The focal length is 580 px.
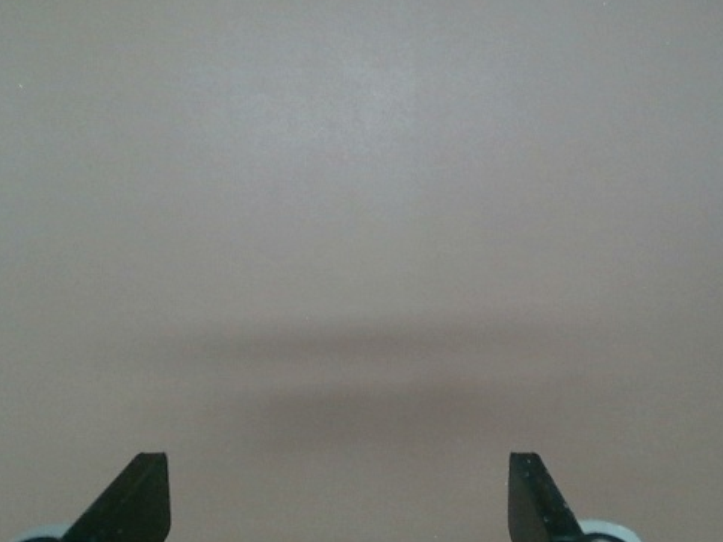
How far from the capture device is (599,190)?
0.567m

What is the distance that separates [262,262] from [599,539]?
0.497m

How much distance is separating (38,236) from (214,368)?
0.709 feet

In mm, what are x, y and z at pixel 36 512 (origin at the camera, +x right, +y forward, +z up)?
(-336, 616, -250)

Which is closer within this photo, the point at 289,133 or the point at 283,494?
the point at 289,133

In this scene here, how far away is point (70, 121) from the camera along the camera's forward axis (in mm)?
559

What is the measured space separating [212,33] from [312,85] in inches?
4.22

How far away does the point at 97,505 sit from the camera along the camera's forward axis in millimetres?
125

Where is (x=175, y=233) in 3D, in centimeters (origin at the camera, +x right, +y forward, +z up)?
(-18.3, 57.5, 3.7)

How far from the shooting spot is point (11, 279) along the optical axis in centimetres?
58.1

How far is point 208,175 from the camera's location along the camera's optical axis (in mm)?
566

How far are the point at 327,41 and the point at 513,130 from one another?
200 millimetres

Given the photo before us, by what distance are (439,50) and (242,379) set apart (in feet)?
1.252

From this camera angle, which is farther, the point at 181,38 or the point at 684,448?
the point at 684,448

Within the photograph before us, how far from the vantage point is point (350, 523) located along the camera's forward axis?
2.027ft

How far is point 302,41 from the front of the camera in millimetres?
547

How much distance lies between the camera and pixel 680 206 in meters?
0.570

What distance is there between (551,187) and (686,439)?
30.5 cm

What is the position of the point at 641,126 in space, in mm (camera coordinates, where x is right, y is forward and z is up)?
(278, 558, 144)

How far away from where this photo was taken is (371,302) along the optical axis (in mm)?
584

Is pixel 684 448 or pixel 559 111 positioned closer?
pixel 559 111
